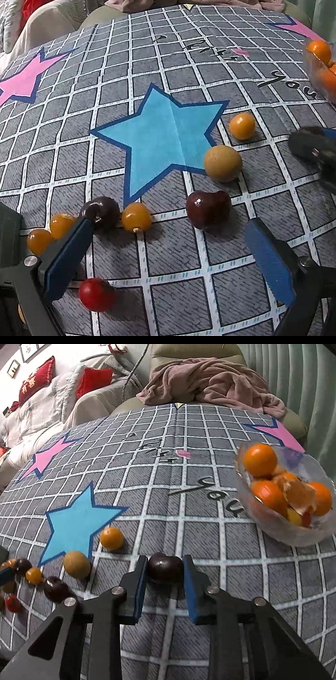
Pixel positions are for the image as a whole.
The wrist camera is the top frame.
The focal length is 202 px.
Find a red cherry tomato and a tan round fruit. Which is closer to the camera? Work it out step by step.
Red cherry tomato: pixel (96, 294), depth ≈ 9.4 cm
Tan round fruit: pixel (222, 163), depth ≈ 13.1 cm
Comparison: 9.4 < 13.1
Closer to the camera: red cherry tomato
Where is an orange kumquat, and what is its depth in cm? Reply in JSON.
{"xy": [242, 126], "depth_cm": 15.3}
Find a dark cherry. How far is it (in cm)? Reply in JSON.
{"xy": [209, 208], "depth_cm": 11.6}
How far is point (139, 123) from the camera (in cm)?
18.5
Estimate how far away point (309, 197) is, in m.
0.128
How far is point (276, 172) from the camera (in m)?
0.144
